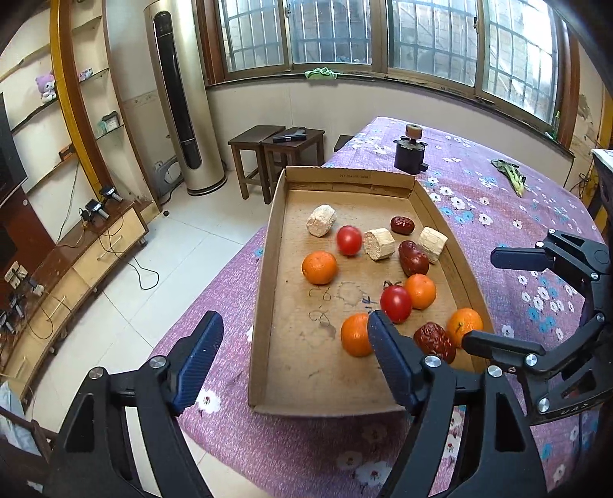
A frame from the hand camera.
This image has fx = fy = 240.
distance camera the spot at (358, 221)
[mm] 291 millimeters
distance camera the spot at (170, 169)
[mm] 1852 millimeters
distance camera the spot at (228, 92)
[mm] 1522 millimeters
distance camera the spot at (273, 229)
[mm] 244 millimeters
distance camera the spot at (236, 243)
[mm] 1413 millimeters
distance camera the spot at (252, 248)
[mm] 279 millimeters
